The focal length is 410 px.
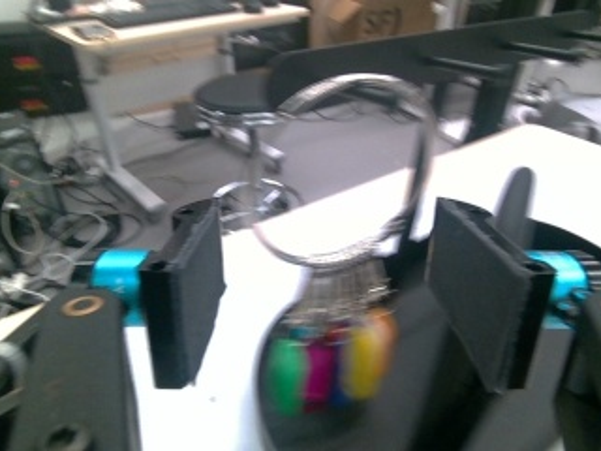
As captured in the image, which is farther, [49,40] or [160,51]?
[49,40]

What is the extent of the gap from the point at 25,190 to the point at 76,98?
1.133 meters

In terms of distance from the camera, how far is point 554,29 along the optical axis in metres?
0.250

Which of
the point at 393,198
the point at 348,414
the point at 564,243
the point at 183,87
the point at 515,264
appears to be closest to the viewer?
the point at 515,264

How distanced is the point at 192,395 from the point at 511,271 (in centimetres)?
23.2

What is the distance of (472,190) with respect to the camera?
455 mm

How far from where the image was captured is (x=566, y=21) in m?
0.256

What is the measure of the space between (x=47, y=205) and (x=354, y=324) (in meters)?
1.516

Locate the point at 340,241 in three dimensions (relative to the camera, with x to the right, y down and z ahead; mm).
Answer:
(38, 15, 393)

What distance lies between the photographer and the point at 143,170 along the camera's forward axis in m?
1.788

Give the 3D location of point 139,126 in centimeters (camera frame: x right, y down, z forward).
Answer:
(-86.8, -53.2, 217.6)

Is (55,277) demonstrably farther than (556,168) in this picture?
Yes

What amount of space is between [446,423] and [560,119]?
1.924 m

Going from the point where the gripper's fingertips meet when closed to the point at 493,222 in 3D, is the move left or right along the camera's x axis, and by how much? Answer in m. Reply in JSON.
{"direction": "right", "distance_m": 0.036}

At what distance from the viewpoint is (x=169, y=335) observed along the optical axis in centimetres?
7.7

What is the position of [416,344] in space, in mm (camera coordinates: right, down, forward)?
(80, 83, 286)

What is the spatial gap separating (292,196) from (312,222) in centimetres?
110.6

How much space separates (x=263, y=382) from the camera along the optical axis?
0.233 m

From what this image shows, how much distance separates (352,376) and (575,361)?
0.516ft

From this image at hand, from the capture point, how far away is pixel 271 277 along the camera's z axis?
34.4cm

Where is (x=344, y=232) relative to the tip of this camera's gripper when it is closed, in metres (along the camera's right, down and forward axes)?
(0.037, -0.001, 0.294)

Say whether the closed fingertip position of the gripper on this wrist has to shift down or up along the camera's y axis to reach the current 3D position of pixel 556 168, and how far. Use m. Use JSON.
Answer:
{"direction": "up", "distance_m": 0.077}

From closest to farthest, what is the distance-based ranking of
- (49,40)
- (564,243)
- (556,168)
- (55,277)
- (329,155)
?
(564,243)
(556,168)
(55,277)
(329,155)
(49,40)

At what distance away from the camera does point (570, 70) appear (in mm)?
2938

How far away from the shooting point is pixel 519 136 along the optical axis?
58.6 centimetres

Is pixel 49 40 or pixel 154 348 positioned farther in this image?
pixel 49 40

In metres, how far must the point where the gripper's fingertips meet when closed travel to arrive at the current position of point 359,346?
0.116
